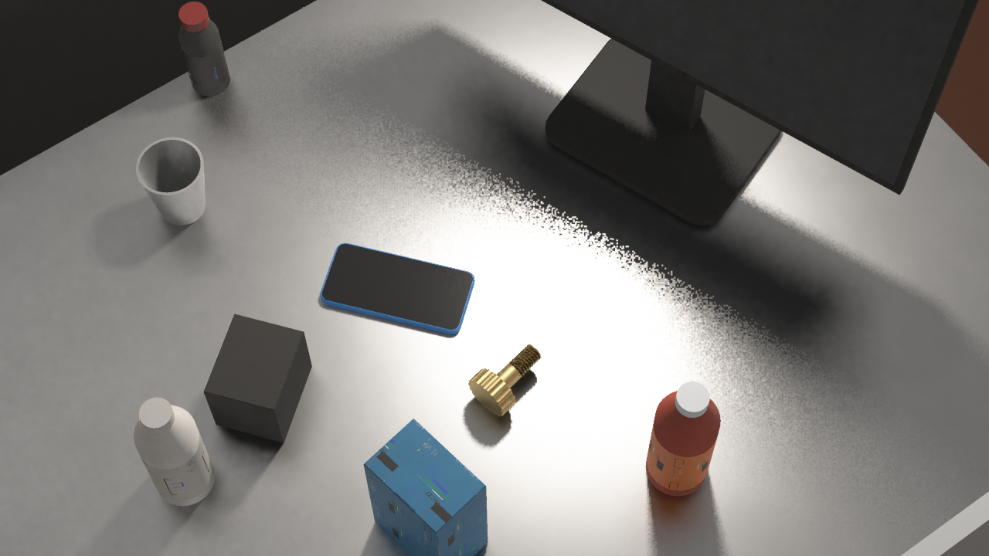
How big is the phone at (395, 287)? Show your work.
True span ≈ 15.0 cm
Edge pixels: (328, 271), (467, 304)
Apparent span = √((467 - 328)² + (304 - 271)²) = 143 px
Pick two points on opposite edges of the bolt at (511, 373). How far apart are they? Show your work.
True span ≈ 7.7 cm
Edge pixels: (481, 402), (536, 350)
Apparent span = √((536 - 481)² + (402 - 350)²) = 76 px
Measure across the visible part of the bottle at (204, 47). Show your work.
True span ≈ 4.1 cm
Edge pixels: (183, 53), (221, 44)
Apparent span = √((221 - 183)² + (53 - 44)²) = 39 px
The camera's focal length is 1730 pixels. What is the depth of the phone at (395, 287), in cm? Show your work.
Distance = focal length · true span / apparent span = 1730 · 15.0 / 143 = 181.5 cm
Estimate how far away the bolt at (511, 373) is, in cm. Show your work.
Distance = focal length · true span / apparent span = 1730 · 7.7 / 76 = 175.3 cm
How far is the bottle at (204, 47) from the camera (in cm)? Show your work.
Distance = focal length · true span / apparent span = 1730 · 4.1 / 39 = 181.9 cm
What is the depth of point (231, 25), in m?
2.20
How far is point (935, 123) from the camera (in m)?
1.89
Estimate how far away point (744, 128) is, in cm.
187.5
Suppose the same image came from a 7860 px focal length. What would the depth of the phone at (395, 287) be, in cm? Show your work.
Distance = focal length · true span / apparent span = 7860 · 15.0 / 143 = 824.5 cm
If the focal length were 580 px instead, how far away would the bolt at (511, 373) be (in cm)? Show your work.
Distance = focal length · true span / apparent span = 580 · 7.7 / 76 = 58.8 cm
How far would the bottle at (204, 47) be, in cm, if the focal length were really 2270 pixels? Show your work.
Distance = focal length · true span / apparent span = 2270 · 4.1 / 39 = 238.6 cm
